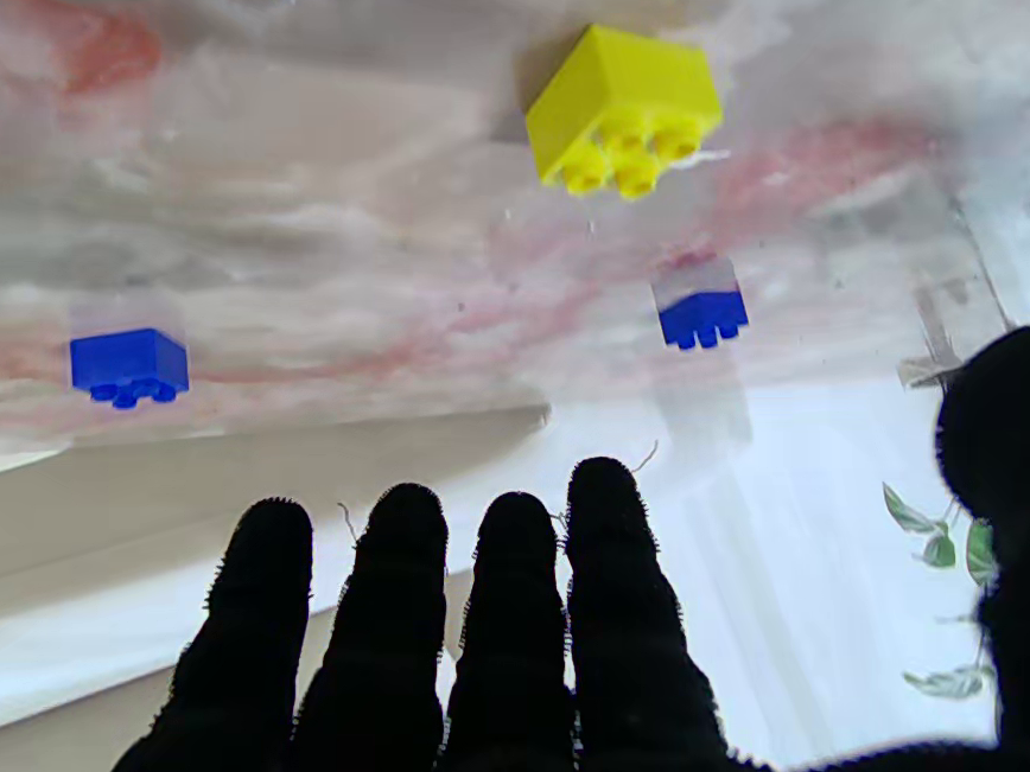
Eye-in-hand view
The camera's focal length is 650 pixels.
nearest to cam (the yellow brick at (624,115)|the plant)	the yellow brick
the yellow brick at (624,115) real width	36 millimeters
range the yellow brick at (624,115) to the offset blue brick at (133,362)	203 millimeters
